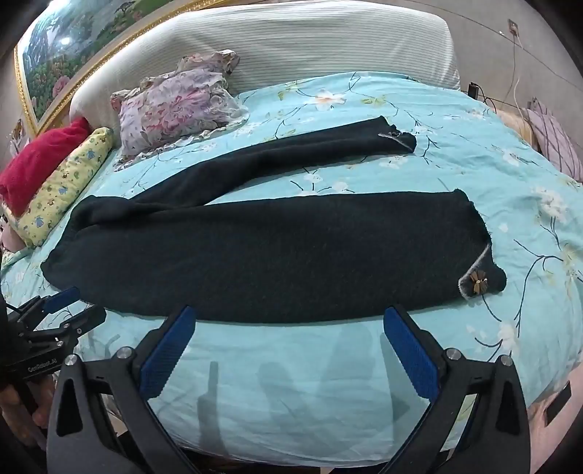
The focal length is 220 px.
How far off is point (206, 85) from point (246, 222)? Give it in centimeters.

roughly 49.5 cm

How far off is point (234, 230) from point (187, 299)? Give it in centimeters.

roughly 7.5 cm

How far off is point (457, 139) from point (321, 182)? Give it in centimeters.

roughly 31.0 cm

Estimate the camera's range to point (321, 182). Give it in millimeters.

roughly 274 mm

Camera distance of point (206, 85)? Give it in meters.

roughly 0.457 m

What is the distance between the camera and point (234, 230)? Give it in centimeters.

roughly 20.2 cm

